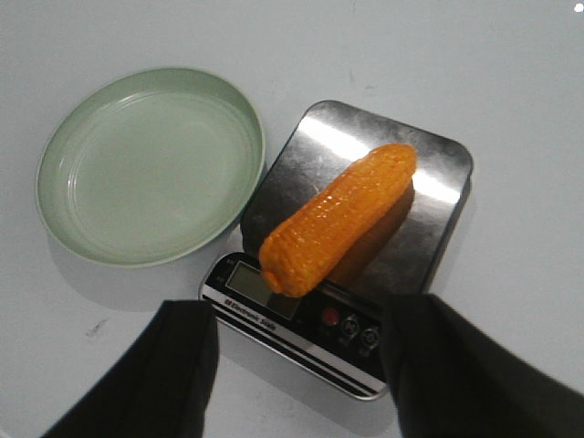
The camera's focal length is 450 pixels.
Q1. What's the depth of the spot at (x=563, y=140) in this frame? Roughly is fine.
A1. 0.37 m

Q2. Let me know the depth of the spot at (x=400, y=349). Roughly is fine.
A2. 0.10 m

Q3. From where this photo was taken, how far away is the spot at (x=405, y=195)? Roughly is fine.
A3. 0.32 m

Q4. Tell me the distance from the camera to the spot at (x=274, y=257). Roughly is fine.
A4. 0.27 m

